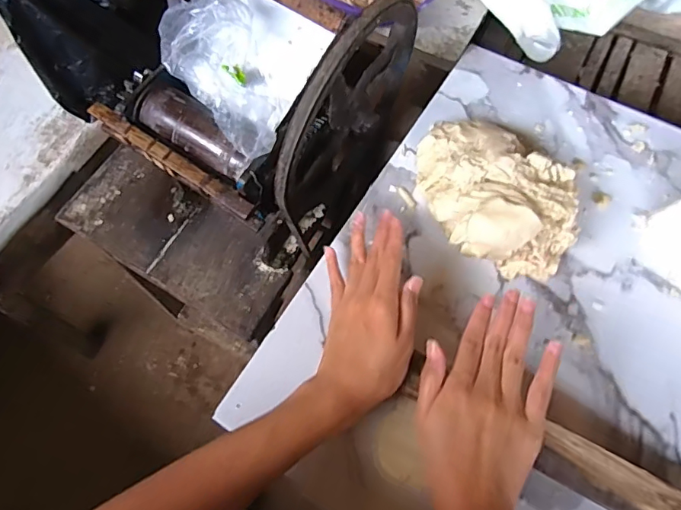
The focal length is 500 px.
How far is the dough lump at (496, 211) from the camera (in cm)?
46.2
